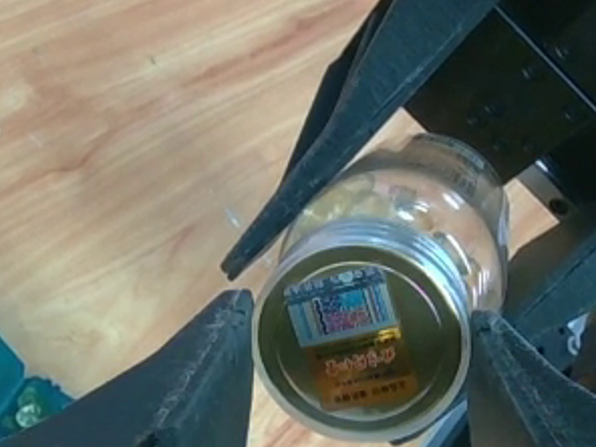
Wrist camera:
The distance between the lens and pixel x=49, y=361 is 37.8 cm.
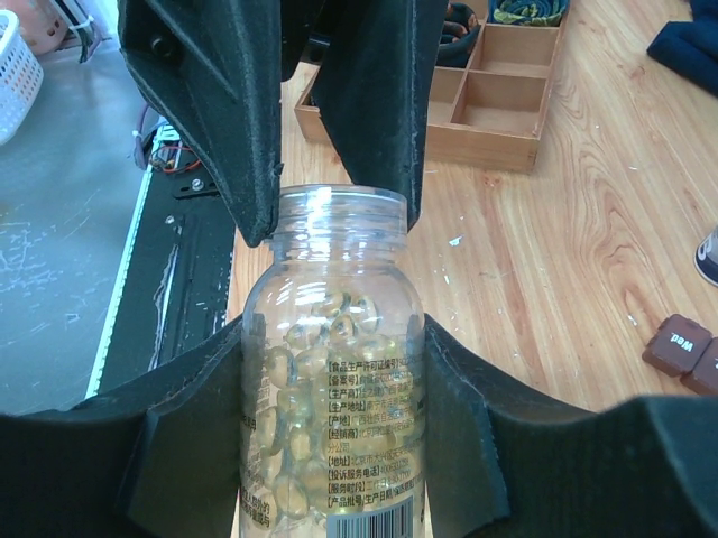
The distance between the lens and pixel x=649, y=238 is 38.5 cm.
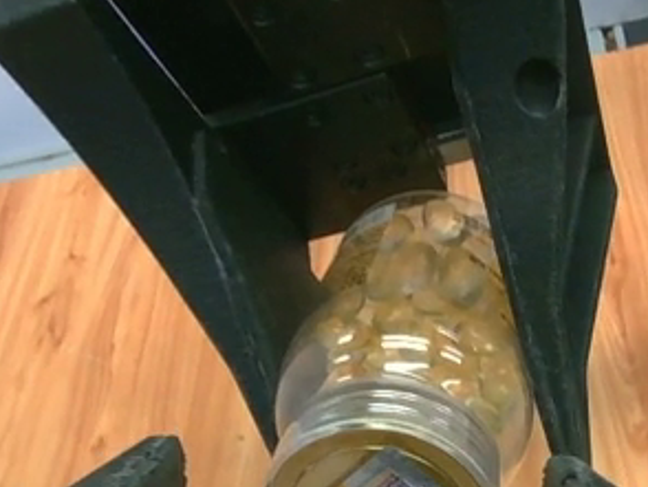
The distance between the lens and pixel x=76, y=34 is 15.5 cm.
